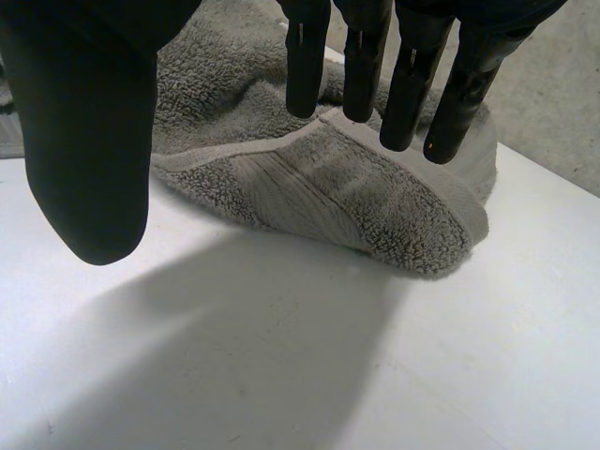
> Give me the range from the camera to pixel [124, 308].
I'd say 0.125 m.
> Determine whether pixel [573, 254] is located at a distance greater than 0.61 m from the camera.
no
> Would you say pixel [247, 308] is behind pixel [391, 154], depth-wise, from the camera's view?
no
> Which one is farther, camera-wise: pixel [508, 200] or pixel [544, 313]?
Pixel [508, 200] is the more distant one.
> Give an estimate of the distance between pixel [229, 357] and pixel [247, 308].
0.022 m or so.
